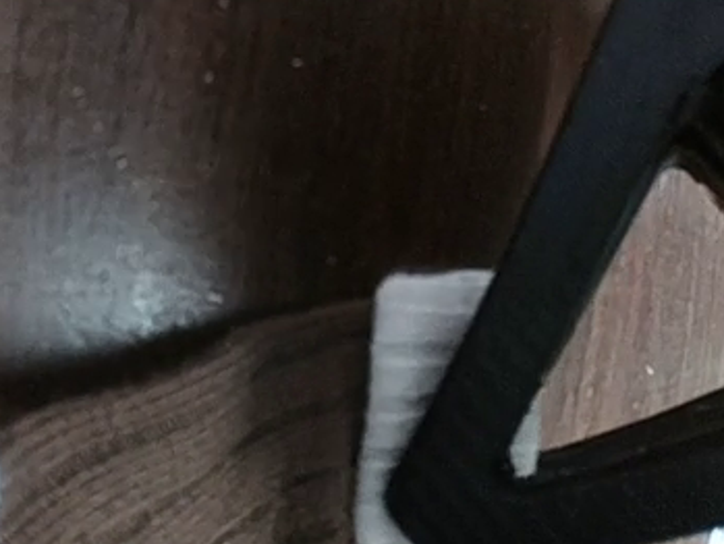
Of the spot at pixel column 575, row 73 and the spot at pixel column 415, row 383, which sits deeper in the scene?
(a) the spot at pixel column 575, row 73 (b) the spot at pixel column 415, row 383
a
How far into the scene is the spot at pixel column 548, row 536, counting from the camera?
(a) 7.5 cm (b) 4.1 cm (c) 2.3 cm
a
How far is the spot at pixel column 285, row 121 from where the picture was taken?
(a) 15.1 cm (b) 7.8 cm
b
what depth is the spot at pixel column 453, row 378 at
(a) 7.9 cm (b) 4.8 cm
a
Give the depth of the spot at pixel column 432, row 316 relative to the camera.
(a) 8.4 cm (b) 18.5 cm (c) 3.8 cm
a
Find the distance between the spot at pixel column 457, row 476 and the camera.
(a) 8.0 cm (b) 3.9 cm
a
